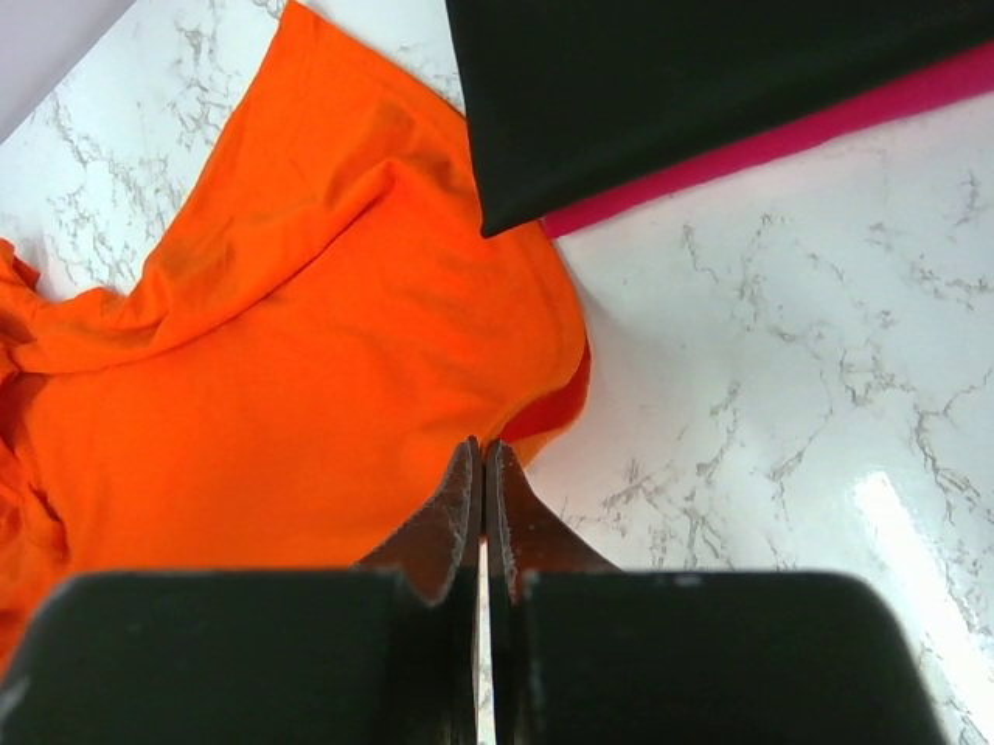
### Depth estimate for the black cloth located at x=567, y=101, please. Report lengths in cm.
~23 cm

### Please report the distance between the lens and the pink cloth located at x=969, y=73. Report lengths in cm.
~20 cm

